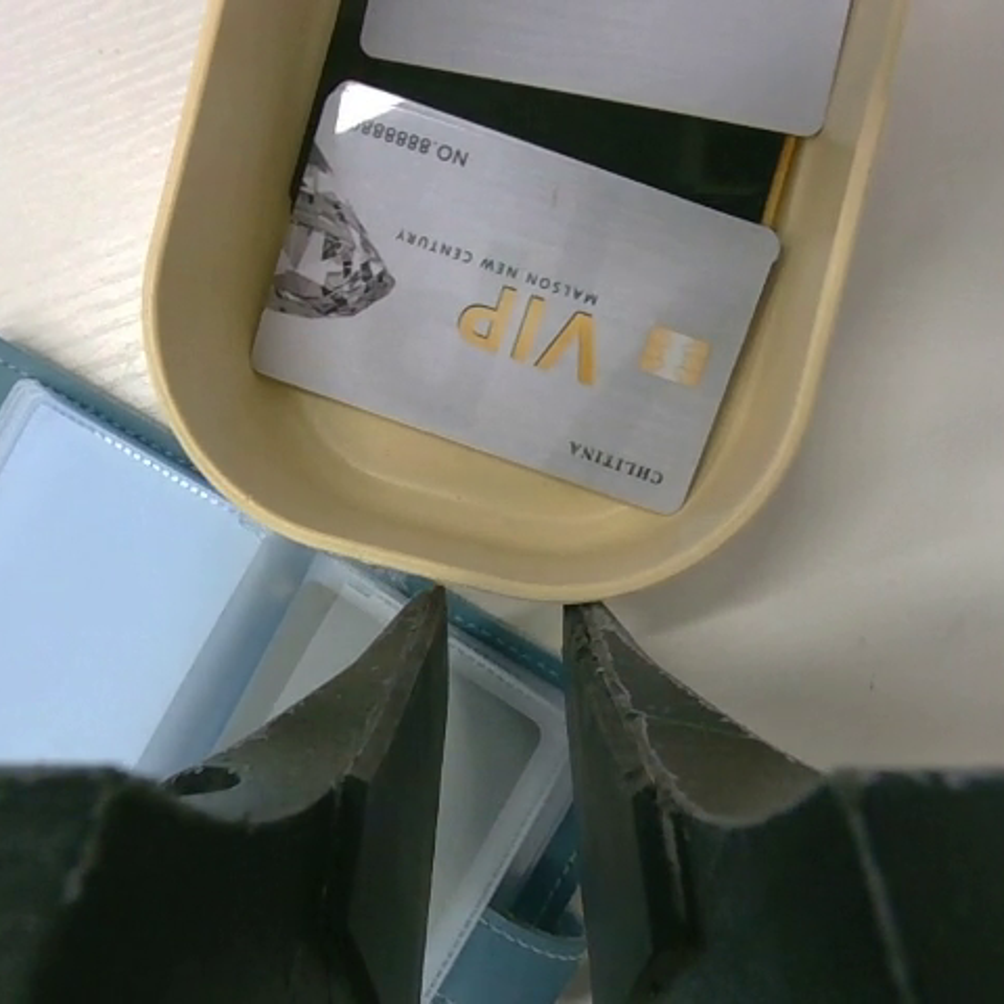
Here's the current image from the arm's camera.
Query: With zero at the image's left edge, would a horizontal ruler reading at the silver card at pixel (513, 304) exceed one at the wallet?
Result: yes
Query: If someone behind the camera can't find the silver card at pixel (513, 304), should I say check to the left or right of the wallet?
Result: right
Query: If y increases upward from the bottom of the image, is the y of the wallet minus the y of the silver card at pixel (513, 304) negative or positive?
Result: negative
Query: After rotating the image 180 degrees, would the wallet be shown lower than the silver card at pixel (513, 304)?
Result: no
